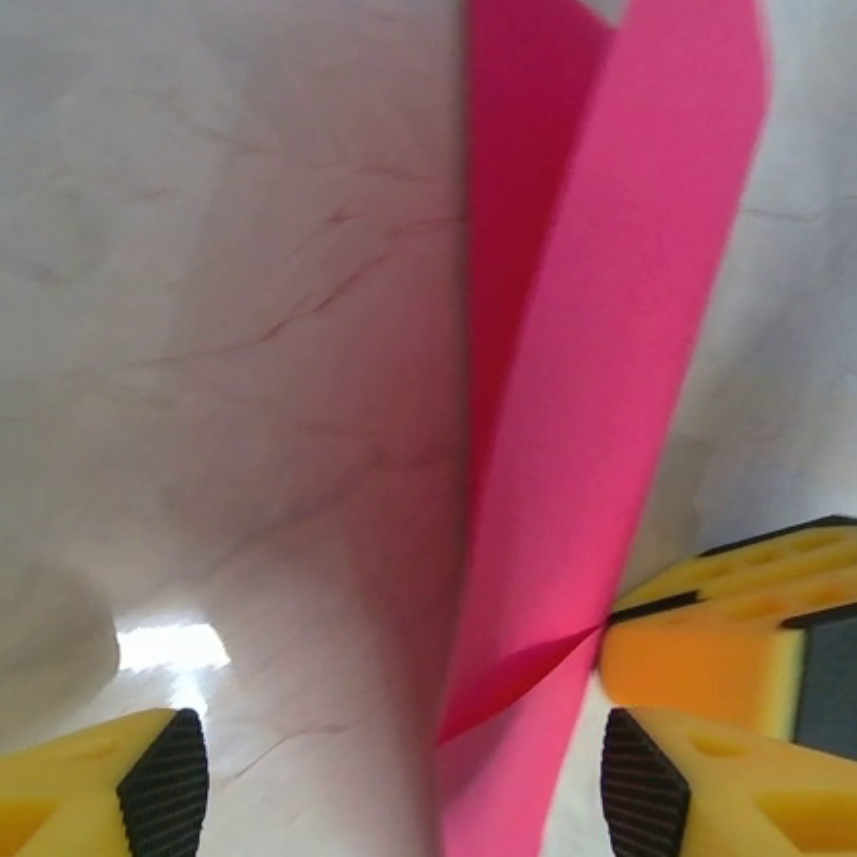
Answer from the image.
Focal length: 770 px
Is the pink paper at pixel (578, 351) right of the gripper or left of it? right
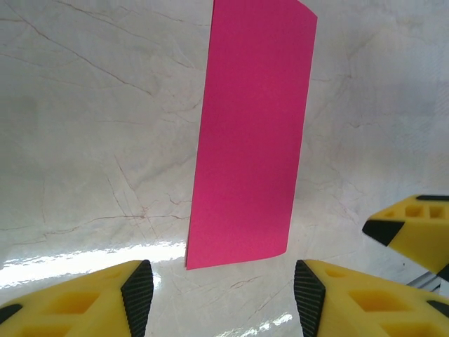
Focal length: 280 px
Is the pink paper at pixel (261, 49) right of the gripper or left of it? right
